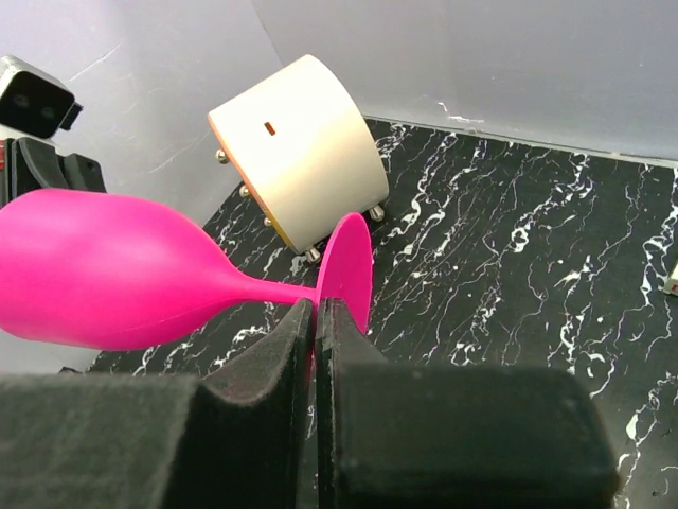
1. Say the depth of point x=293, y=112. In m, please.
Roughly 0.521 m.
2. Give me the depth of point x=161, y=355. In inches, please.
Roughly 27.4 in.
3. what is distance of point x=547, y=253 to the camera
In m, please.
Roughly 0.560 m.
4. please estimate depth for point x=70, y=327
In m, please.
Roughly 0.180 m.
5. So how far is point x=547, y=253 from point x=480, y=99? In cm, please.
Roughly 29.7 cm.
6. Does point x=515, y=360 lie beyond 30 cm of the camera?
Yes.
